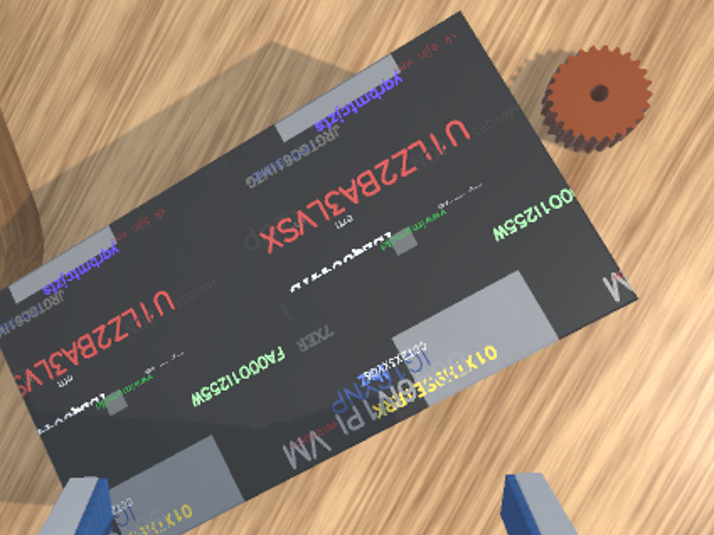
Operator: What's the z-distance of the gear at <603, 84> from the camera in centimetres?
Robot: ~25.5 cm
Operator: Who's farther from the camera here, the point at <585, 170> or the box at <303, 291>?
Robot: the point at <585, 170>
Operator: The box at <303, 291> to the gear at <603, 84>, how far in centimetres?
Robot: ~15.0 cm
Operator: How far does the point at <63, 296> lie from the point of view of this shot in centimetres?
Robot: ~19.4 cm
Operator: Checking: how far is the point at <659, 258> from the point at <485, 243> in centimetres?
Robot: ~12.2 cm
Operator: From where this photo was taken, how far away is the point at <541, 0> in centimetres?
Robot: ~27.9 cm
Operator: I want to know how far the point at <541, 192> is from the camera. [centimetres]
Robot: ~17.8 cm
